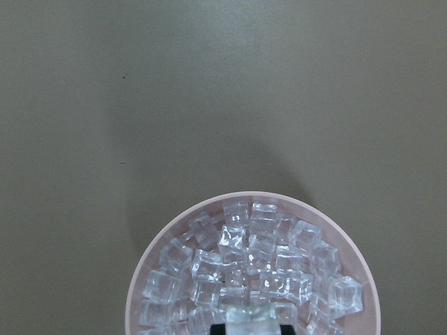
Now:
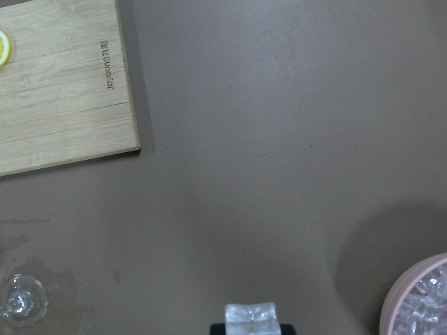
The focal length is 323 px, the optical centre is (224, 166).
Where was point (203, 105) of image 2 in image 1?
[3, 21]
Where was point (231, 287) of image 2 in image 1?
[13, 237]
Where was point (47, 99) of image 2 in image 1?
out of view
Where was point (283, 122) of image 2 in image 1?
[94, 47]
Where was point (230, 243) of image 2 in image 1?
[18, 184]
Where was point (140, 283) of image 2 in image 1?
out of view
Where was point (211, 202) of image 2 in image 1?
[0, 136]
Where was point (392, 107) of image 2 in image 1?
[219, 40]
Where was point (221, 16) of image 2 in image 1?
out of view
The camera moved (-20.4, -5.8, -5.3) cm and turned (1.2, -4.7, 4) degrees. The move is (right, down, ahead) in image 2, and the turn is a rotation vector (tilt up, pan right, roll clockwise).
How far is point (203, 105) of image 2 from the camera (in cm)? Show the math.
Match in image 1: (3, 21)
Lens distortion: small
Corrected for the turn = (3, 21) rotated by (-1.2, 4.7, -4) degrees = (33, 50)
Parallax in x = 33 - 203 = -170 px
Pixels from centre = 33 - 224 = -191 px
Depth = (focal length · move right - pixels from centre · move ahead) / parallax = (323 · (-20.4) - (-191) · (-5.3)) / (-170) = (-6589.2 - 1012.3) / (-170) = -7601.5 / (-170) = 44.7 cm
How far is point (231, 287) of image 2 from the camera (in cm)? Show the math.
Match in image 1: (13, 237)
Lens distortion: small
Corrected for the turn = (13, 237) rotated by (-1.2, 4.7, -4) degrees = (53, 254)
Parallax in x = 53 - 231 = -178 px
Pixels from centre = 53 - 224 = -171 px
Depth = (focal length · move right - pixels from centre · move ahead) / parallax = (323 · (-20.4) - (-171) · (-5.3)) / (-178) = (-6589.2 - 906.3) / (-178) = -7495.5 / (-178) = 42.1 cm
